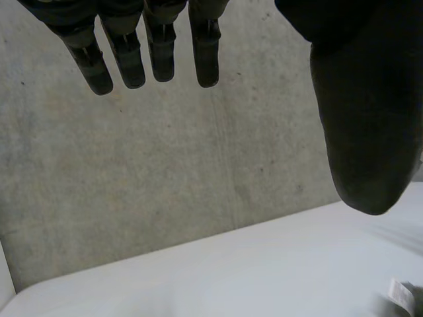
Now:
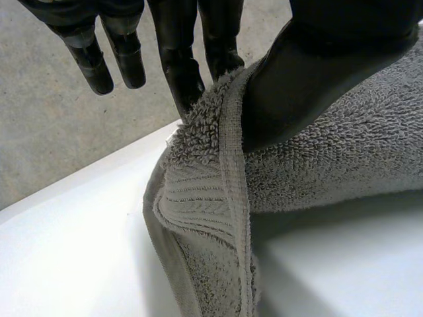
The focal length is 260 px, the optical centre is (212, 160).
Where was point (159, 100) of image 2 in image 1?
[208, 213]
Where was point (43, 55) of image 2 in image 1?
[124, 158]
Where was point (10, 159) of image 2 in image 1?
[63, 238]
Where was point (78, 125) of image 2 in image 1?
[131, 221]
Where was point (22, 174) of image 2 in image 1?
[67, 253]
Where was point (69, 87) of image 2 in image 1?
[134, 187]
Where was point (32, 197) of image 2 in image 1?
[68, 280]
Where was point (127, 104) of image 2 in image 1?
[179, 210]
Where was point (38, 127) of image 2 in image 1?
[97, 215]
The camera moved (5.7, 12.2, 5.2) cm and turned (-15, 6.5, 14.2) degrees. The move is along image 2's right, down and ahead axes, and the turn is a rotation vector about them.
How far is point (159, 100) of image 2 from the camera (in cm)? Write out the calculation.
In image 1: (208, 213)
Lens distortion: small
Without the rotation = (208, 213) rotated by (15, -6.5, -14.2) degrees = (183, 148)
Disparity in y = 148 - 100 = 48 px
Pixels from centre = 148 - 160 = -12 px
Depth = (focal length · move down - pixels from centre · move ahead) / disparity = (260 · 12.2 - (-12) · 5.2) / 48 = (3172 - (-62.4)) / 48 = 3234.4 / 48 = 67.4 cm
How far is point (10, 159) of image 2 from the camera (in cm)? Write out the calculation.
In image 1: (63, 238)
Lens distortion: small
Without the rotation = (63, 238) rotated by (15, -6.5, -14.2) degrees = (48, 209)
Disparity in y = 209 - 159 = 50 px
Pixels from centre = 209 - 160 = 49 px
Depth = (focal length · move down - pixels from centre · move ahead) / disparity = (260 · 12.2 - 49 · 5.2) / 50 = (3172 - 254.8) / 50 = 2917.2 / 50 = 58.3 cm
